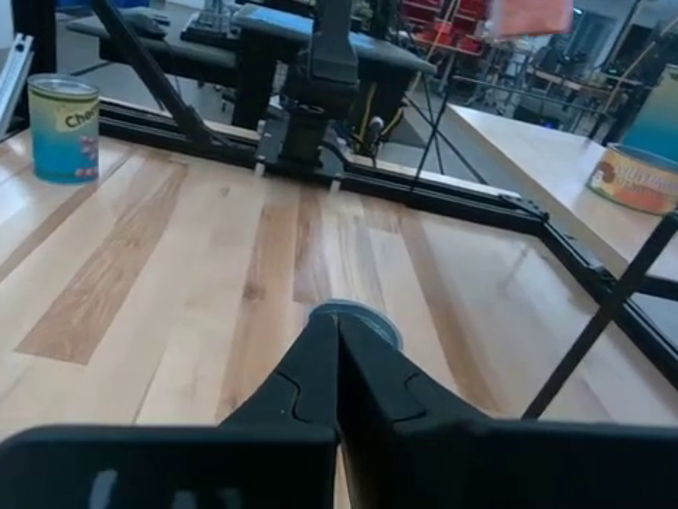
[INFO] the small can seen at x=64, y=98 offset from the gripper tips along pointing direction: 37cm
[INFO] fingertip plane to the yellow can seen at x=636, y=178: 24cm
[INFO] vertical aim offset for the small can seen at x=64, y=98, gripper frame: 4cm up
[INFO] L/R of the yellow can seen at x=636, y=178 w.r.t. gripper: right
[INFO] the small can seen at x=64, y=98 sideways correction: 23cm left
